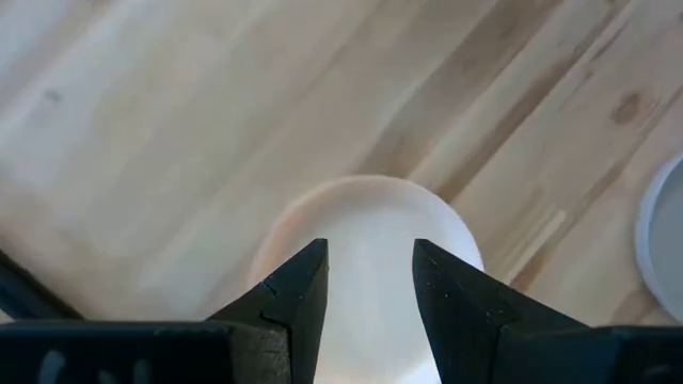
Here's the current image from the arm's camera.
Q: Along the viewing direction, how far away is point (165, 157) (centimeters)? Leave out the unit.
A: 27.5
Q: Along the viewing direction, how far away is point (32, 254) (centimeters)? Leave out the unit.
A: 26.7
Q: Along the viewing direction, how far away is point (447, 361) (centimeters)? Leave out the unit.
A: 8.1
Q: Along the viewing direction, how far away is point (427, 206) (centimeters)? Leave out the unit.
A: 29.5
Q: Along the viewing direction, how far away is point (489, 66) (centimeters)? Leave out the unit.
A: 30.0
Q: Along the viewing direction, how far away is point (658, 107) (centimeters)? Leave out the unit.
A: 31.6
